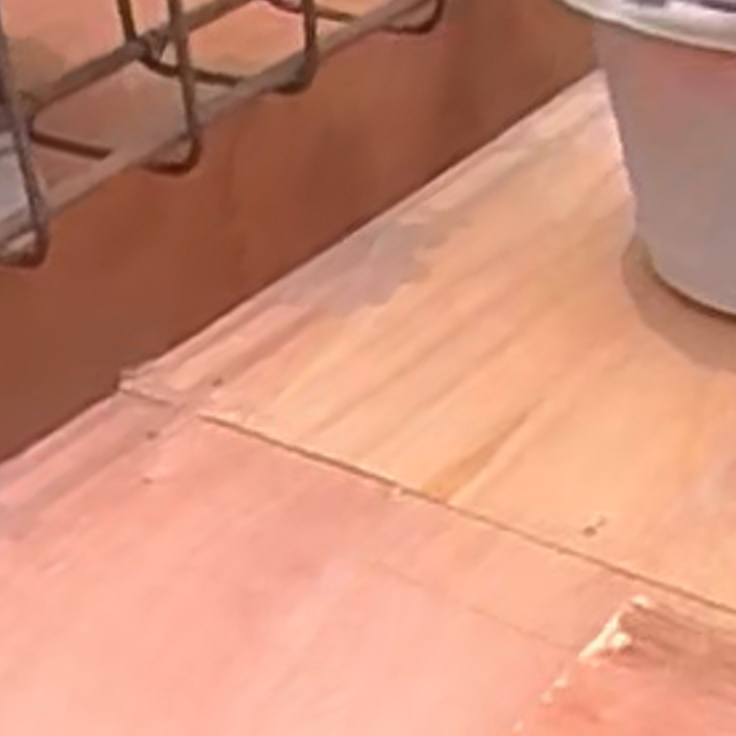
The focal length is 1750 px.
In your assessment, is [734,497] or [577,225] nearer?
[734,497]

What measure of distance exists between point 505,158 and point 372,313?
0.670 feet

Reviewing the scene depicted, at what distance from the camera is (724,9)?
2.391 ft

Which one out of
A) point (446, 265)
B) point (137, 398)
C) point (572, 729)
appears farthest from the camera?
point (446, 265)

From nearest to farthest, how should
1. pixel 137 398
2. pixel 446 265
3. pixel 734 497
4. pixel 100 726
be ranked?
pixel 100 726
pixel 734 497
pixel 137 398
pixel 446 265

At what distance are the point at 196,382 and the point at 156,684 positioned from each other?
0.21m

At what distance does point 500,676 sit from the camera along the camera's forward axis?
625 mm

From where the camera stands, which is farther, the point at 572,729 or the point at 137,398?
the point at 137,398

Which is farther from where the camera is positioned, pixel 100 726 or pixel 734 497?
pixel 734 497

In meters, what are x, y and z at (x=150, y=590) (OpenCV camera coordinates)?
(-0.087, 0.090, 0.702)

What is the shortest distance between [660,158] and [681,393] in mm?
107

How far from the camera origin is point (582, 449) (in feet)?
2.51

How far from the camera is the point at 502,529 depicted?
721 mm

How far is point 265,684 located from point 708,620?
0.546 ft

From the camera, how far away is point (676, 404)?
78.9 cm

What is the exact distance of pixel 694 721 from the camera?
581 millimetres

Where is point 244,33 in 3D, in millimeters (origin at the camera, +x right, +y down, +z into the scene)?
(-77, -209, 1123)

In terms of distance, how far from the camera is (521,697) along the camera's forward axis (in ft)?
2.00

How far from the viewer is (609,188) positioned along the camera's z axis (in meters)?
0.97

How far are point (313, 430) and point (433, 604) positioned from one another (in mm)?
130

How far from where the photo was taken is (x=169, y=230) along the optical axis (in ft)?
3.79

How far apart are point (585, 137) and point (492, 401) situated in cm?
28.9

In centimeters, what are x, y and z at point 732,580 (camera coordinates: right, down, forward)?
(14.0, 8.1, 66.2)
